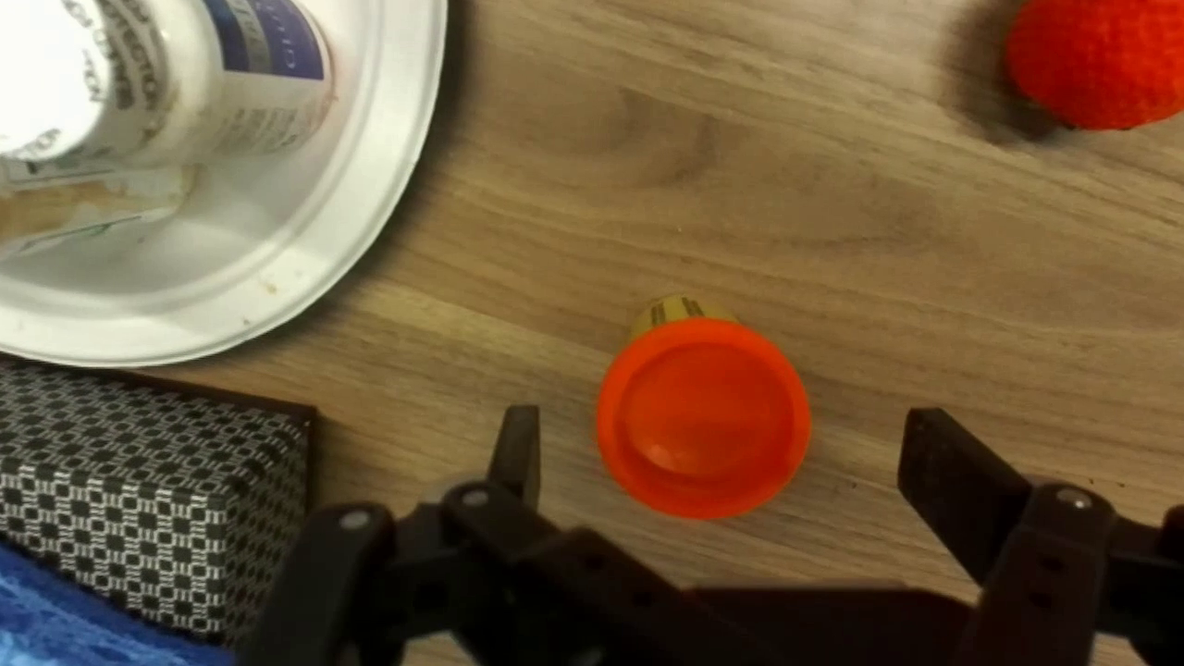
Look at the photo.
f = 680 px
[INFO] the orange lid real width: 5.2 cm
[INFO] 3D distance between the black patterned box at column 139, row 472 and the orange lid at column 702, row 420: 14.3 cm
[INFO] depth of the orange lid: 16.4 cm
